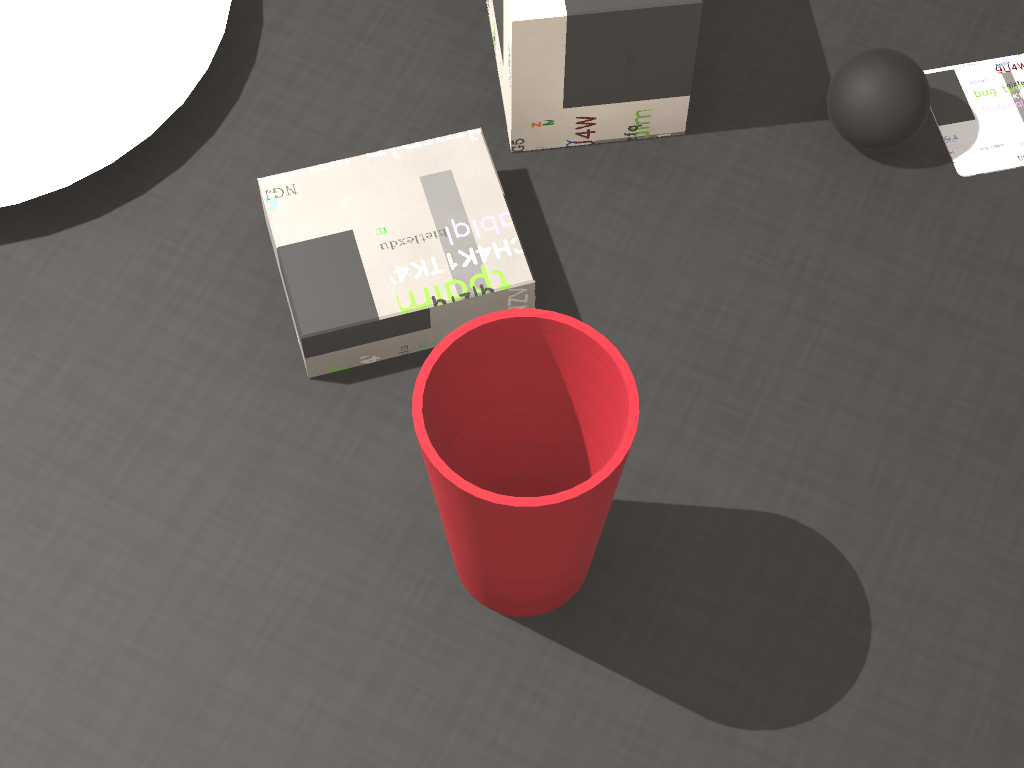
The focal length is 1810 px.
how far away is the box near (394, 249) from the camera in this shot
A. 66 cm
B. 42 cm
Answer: A. 66 cm
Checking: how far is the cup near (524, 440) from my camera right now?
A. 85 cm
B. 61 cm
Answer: B. 61 cm
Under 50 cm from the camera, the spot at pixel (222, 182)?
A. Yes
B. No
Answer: B. No
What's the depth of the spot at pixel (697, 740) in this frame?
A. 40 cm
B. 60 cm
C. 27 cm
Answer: B. 60 cm
